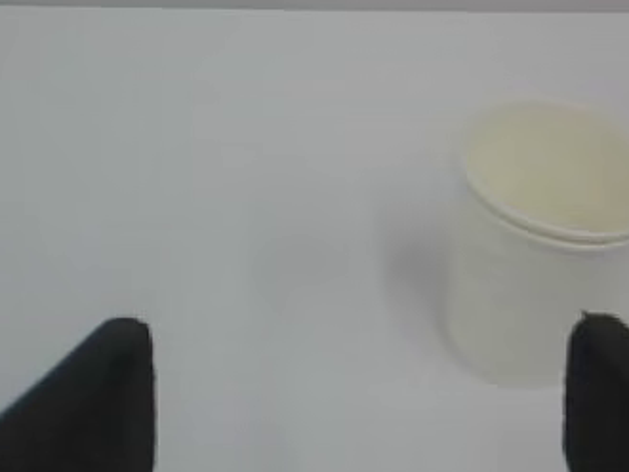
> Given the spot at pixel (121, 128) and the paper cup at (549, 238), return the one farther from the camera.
the spot at pixel (121, 128)
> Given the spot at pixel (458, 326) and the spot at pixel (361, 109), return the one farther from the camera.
the spot at pixel (361, 109)
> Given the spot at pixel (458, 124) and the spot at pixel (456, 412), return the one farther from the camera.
the spot at pixel (458, 124)
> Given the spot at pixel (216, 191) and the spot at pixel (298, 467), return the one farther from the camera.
the spot at pixel (216, 191)
